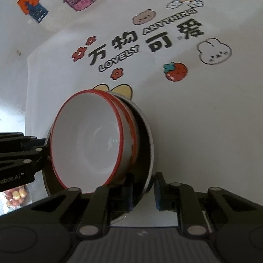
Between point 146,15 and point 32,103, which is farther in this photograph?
point 32,103

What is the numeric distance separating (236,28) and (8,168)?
29.4 cm

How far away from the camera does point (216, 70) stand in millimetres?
182

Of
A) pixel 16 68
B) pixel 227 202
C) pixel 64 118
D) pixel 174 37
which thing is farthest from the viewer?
pixel 16 68

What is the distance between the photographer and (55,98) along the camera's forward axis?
0.947ft

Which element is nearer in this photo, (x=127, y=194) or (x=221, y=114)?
(x=127, y=194)

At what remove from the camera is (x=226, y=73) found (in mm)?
177

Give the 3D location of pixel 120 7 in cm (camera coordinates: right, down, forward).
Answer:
(-2.5, -23.5, 29.2)

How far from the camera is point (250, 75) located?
0.163 m

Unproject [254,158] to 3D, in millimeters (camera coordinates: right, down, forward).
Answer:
(115, 26, 143)

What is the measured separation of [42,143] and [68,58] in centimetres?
18.4

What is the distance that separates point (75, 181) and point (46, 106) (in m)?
0.202

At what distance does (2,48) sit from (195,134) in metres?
0.475

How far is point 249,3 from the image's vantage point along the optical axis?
0.594ft

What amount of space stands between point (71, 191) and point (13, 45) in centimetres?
44.7

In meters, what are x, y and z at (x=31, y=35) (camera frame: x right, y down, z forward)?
(-0.242, -0.227, 0.348)

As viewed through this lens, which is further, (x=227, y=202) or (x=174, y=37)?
(x=174, y=37)

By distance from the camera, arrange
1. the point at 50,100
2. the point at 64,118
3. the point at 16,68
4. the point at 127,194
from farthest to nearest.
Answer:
the point at 16,68 → the point at 50,100 → the point at 64,118 → the point at 127,194

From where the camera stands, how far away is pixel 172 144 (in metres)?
0.184

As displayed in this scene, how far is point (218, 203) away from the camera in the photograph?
0.069m

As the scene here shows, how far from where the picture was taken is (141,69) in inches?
8.93

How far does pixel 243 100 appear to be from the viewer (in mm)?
162

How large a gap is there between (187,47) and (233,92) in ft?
0.276
